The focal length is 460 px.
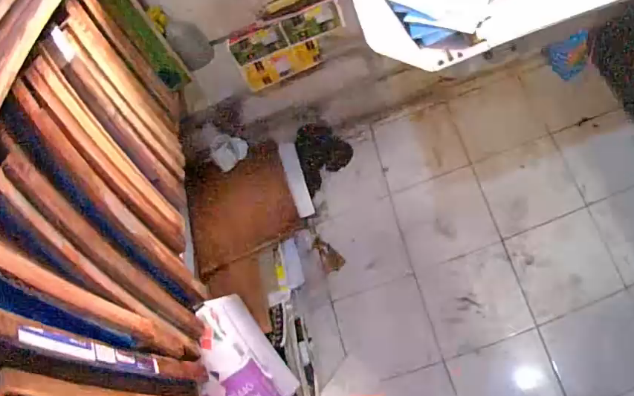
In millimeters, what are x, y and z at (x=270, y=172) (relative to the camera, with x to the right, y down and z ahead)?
(-171, -88, 1645)

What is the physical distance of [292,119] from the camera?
5.276ft

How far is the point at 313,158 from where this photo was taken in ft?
5.530

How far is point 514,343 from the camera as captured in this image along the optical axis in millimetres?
1212

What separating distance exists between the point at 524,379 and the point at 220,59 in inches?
53.29

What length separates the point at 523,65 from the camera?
4.697 ft

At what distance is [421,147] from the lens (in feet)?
5.078

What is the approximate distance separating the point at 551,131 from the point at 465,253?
1.685 feet

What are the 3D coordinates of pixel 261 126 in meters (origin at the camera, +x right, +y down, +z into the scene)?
(-0.206, -0.248, 1.628)

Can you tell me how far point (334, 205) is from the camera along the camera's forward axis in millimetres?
1660

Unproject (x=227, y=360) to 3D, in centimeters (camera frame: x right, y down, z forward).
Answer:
(-25.1, 40.9, 111.9)

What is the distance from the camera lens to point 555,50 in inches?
53.89

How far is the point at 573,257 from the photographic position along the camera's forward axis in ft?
4.047

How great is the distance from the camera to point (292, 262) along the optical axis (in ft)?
5.044

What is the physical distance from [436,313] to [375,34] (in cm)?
94.6
